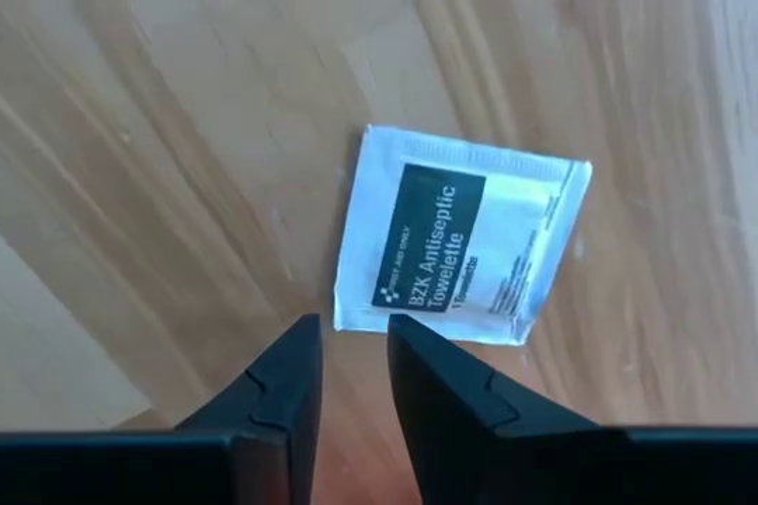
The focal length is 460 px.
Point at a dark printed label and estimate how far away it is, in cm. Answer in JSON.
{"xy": [441, 194], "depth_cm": 11.2}
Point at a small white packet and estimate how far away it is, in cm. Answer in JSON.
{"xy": [463, 212], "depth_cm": 11.5}
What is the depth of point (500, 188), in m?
0.114
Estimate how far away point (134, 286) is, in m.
0.114
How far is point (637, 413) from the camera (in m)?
0.151
